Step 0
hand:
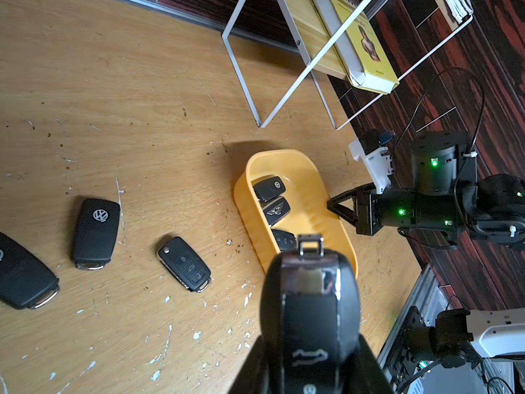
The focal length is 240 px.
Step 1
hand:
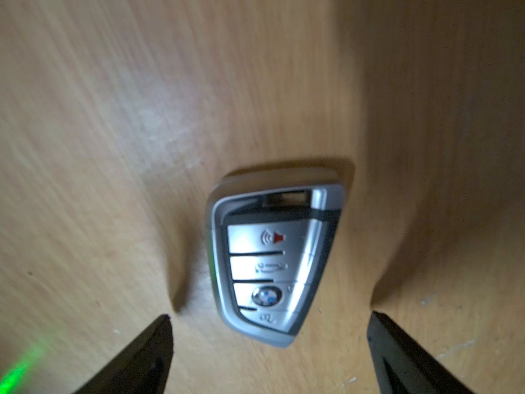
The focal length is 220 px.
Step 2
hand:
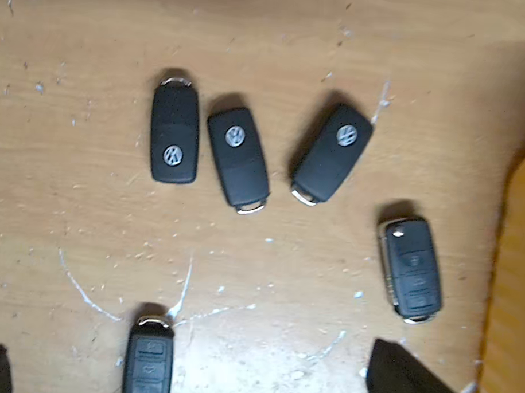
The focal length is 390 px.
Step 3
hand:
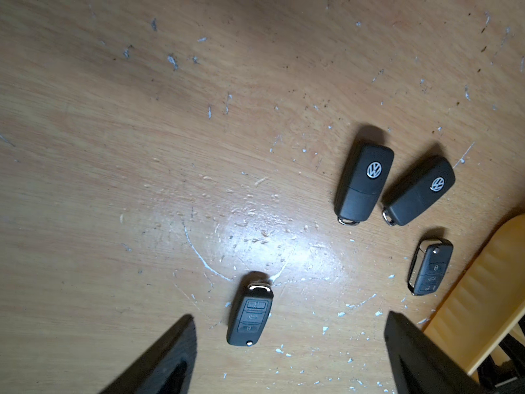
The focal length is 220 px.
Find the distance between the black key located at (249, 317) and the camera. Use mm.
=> 210 mm.
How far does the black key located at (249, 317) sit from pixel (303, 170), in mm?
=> Estimated: 139 mm.
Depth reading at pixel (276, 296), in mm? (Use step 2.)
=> That's 302 mm.
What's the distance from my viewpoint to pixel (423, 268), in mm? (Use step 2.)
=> Depth: 300 mm.
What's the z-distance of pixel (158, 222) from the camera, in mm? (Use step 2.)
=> I'd say 278 mm.
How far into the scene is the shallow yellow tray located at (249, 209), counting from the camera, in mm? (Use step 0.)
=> It's roughly 374 mm from the lens.
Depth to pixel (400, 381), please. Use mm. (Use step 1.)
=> Roughly 75 mm from the viewpoint.
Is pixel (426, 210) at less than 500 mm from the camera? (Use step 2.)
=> Yes
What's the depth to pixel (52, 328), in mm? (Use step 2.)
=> It's 270 mm away.
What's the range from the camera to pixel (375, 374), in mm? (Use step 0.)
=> The depth is 58 mm.
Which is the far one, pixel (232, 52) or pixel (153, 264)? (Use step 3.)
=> Pixel (153, 264) is the more distant one.
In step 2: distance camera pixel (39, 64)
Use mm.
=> Estimated at 246 mm.
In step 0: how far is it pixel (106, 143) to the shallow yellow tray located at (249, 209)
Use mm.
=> Looks like 190 mm.
